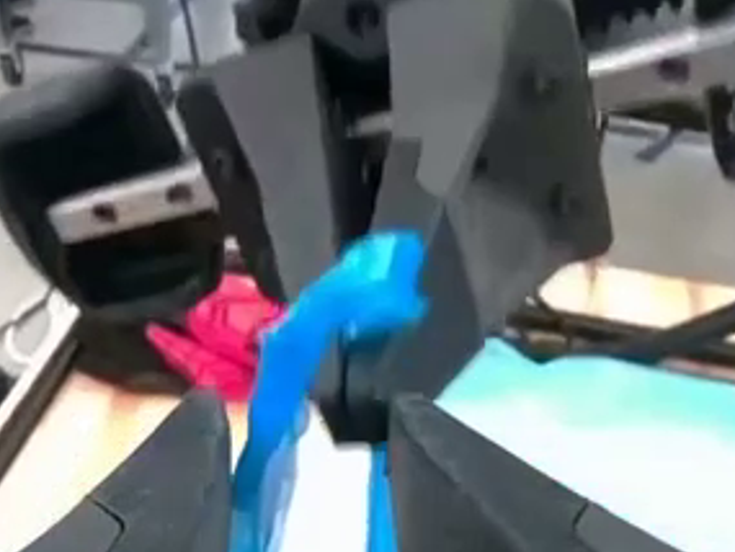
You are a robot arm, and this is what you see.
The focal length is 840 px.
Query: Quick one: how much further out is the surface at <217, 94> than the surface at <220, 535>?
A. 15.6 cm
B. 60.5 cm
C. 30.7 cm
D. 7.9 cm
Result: D. 7.9 cm
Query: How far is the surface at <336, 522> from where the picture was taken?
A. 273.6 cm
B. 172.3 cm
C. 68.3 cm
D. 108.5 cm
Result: C. 68.3 cm
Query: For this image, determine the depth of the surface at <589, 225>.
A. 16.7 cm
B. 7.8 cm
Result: A. 16.7 cm
